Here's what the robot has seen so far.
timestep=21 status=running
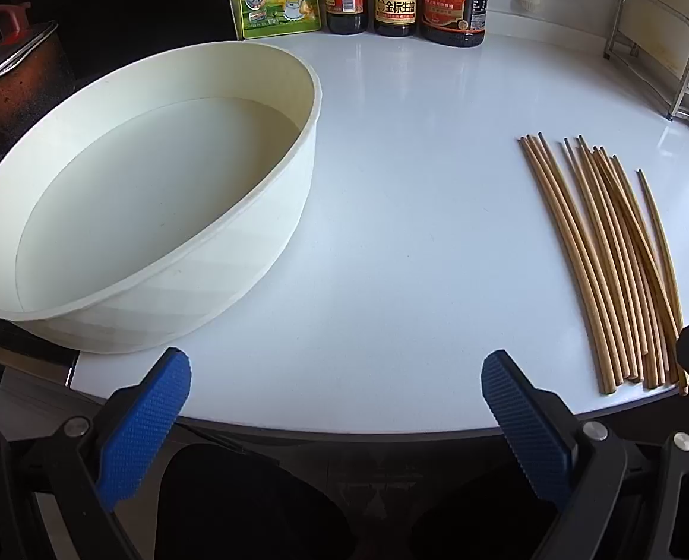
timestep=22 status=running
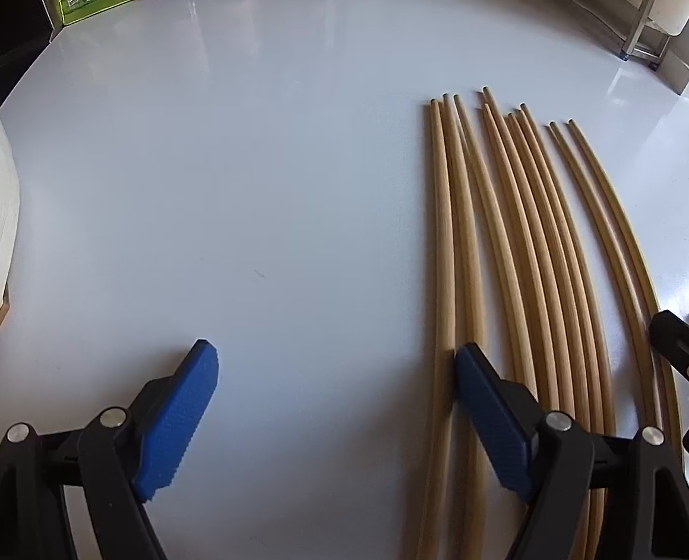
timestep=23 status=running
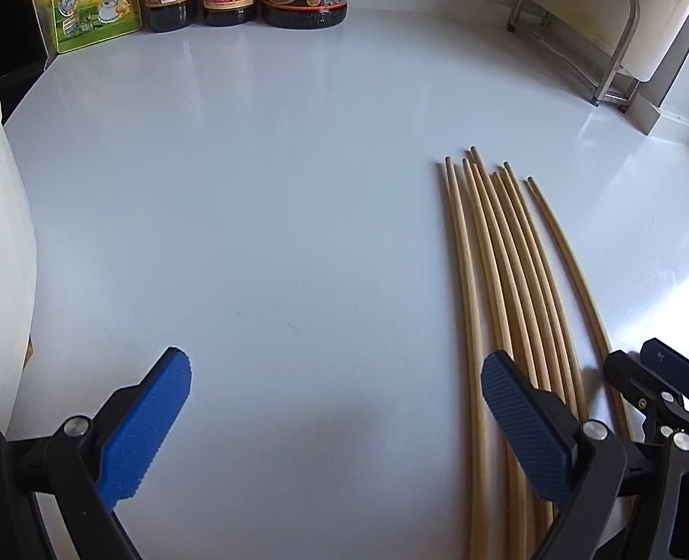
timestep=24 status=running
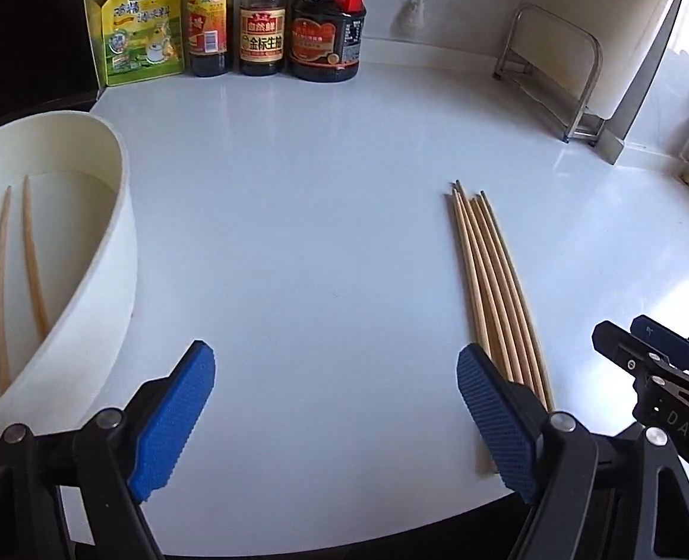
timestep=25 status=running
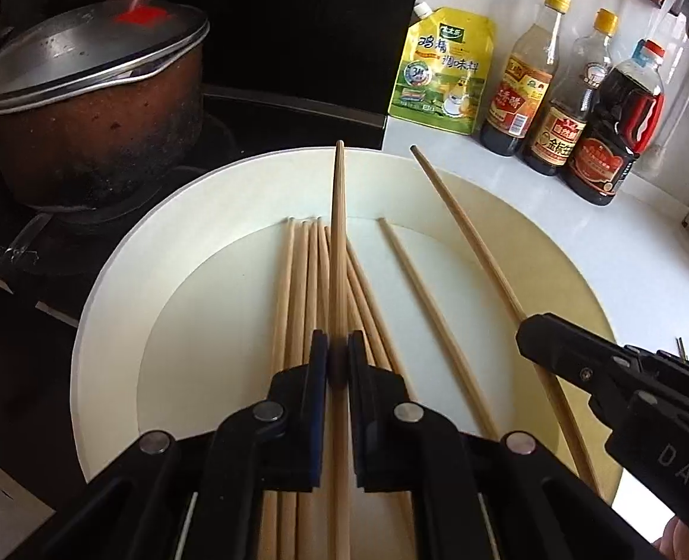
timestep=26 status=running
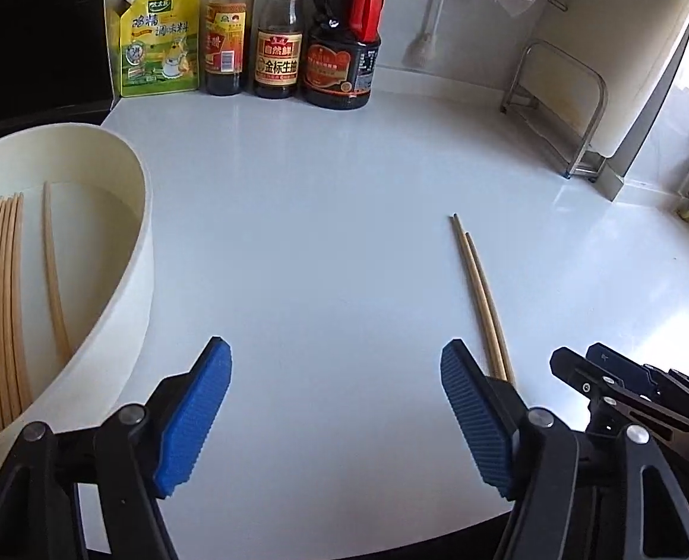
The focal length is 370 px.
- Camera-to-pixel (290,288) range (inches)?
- Maybe 10.3 inches.
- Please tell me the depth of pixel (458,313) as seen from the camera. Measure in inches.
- Pixel (458,313) sits about 10.8 inches away.
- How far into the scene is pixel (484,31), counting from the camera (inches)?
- I'd say 18.8 inches.
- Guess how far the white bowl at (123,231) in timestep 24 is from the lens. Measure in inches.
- Close to 6.3 inches.
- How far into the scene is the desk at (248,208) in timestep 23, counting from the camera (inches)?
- About 7.4 inches.
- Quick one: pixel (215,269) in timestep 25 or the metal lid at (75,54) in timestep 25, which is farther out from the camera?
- It's pixel (215,269) in timestep 25.
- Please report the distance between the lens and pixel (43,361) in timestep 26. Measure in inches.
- Estimated at 6.3 inches.
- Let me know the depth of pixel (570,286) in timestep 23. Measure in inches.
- Looks like 7.3 inches.
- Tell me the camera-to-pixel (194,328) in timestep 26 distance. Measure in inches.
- Roughly 8.9 inches.
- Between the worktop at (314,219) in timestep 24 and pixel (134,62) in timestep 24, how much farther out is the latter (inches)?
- 4.3 inches farther.
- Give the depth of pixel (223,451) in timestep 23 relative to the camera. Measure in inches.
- Somewhere near 5.0 inches.
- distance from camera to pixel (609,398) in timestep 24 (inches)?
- That's 8.2 inches.
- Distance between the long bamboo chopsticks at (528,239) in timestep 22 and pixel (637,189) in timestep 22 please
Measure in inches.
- Roughly 4.6 inches.
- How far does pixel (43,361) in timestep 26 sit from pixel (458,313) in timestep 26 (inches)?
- About 11.6 inches apart.
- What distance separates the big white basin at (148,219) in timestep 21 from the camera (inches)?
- 8.8 inches, roughly.
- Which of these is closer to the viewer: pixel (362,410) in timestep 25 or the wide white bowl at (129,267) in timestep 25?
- Pixel (362,410) in timestep 25 sits closer.
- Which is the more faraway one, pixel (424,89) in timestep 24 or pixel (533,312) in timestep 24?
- I'd go with pixel (424,89) in timestep 24.
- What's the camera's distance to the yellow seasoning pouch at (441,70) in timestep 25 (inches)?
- 16.6 inches or so.
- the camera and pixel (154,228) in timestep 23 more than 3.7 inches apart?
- yep
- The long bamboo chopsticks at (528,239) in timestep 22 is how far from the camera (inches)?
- It's roughly 5.6 inches from the lens.
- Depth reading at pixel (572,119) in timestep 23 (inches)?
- Around 11.8 inches.
